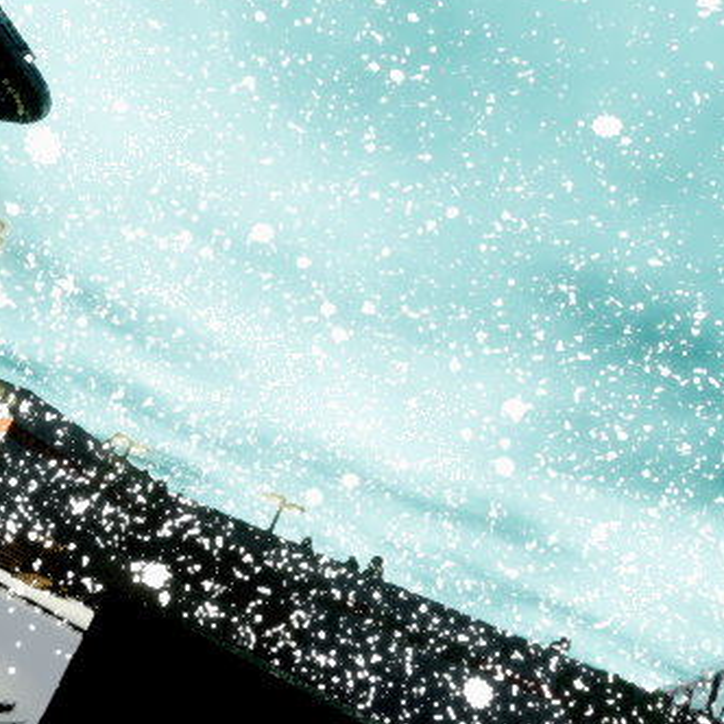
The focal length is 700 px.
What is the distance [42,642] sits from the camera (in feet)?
80.7

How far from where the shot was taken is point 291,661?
48170 mm

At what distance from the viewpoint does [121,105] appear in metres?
6.84

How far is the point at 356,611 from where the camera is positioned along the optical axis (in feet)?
181

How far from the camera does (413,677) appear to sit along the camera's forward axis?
54268 mm

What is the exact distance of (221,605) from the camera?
144 ft

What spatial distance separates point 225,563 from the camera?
4967 centimetres

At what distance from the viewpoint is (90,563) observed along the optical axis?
4675 cm

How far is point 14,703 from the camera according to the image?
1436 cm
